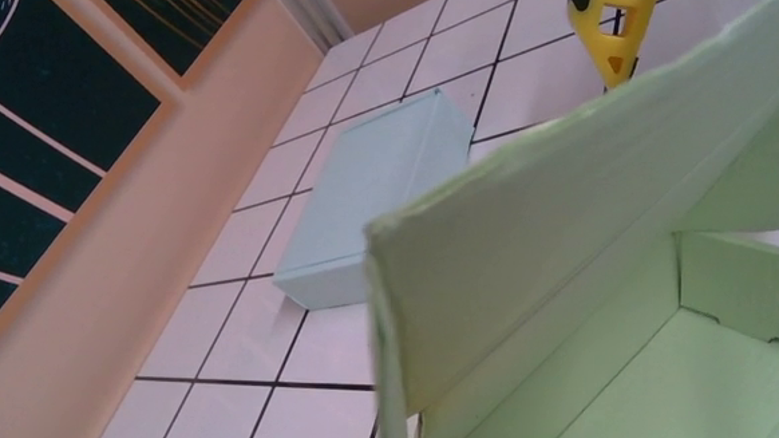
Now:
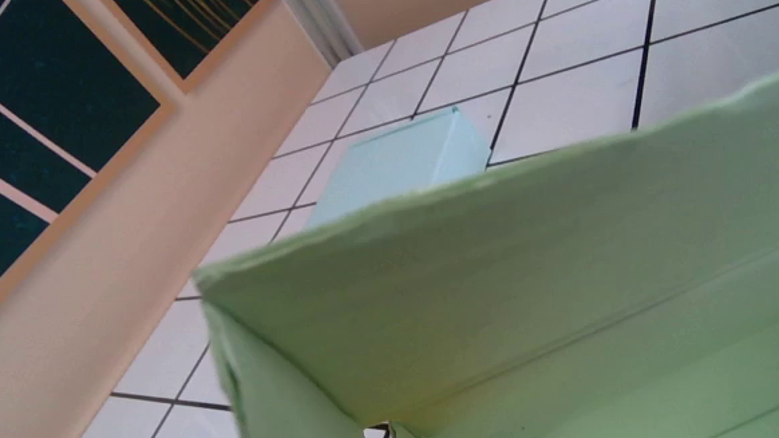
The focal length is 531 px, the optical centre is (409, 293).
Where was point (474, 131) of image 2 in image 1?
[457, 111]
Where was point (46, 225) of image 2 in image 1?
[63, 225]
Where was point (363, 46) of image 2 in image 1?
[353, 30]
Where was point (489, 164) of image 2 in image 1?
[472, 141]
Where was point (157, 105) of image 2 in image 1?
[158, 103]
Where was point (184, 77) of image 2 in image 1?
[181, 74]
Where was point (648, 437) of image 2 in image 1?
[611, 379]
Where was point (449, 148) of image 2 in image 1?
[432, 128]
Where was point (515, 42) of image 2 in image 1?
[496, 19]
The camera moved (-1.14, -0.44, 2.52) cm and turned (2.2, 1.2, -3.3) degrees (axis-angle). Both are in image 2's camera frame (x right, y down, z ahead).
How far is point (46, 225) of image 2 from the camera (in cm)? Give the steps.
In image 1: (63, 225)
Lens distortion: small
Corrected for the turn = (63, 225) rotated by (-2.2, -1.2, 3.3) degrees = (53, 225)
Parallax in x = 53 − 46 = 7 px, too small to triangulate
Estimated depth ≈ 44.7 cm
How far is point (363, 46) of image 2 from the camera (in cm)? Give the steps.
In image 1: (353, 30)
Lens distortion: small
Corrected for the turn = (353, 30) rotated by (-2.2, -1.2, 3.3) degrees = (357, 51)
Parallax in x = 357 − 363 = -6 px, too small to triangulate
Estimated depth ≈ 74.0 cm
